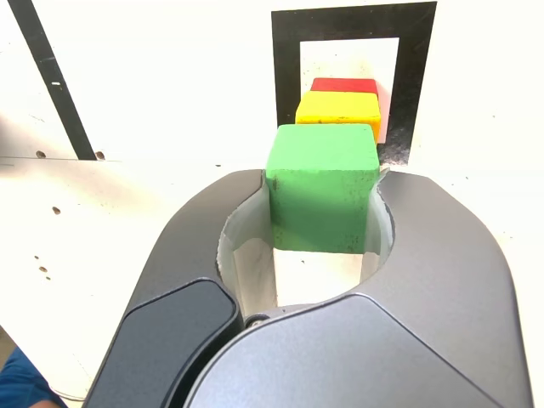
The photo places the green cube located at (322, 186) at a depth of 10.8 centimetres.
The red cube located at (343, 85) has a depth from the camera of 21.2 centimetres.
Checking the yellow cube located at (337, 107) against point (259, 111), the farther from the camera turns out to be point (259, 111).
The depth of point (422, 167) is 24.7 centimetres.
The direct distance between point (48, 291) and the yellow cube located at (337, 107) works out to 46.6 centimetres.
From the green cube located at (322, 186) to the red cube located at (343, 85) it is 13.0 centimetres.
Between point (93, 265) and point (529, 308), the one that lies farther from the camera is point (93, 265).
